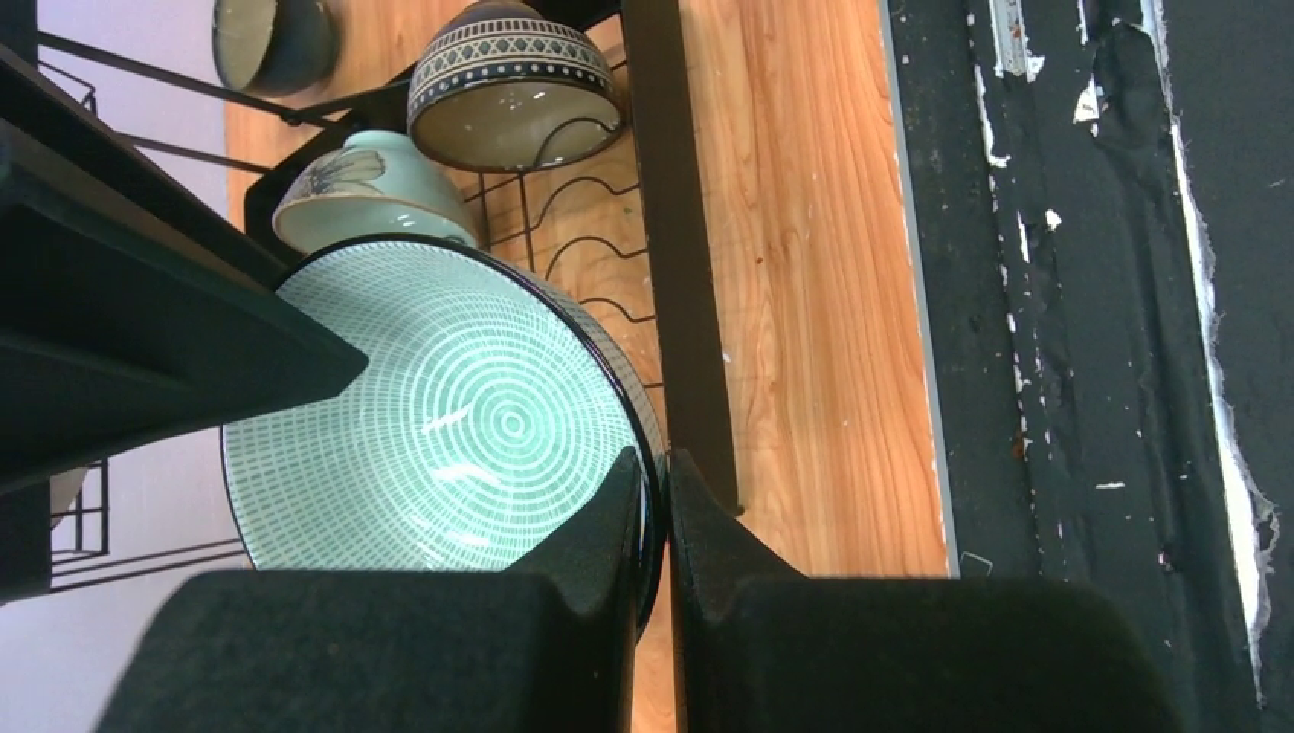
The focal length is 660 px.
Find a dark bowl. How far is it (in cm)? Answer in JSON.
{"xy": [276, 45], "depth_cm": 51.9}
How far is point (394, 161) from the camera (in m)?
0.38
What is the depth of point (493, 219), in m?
0.42
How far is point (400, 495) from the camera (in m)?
0.18
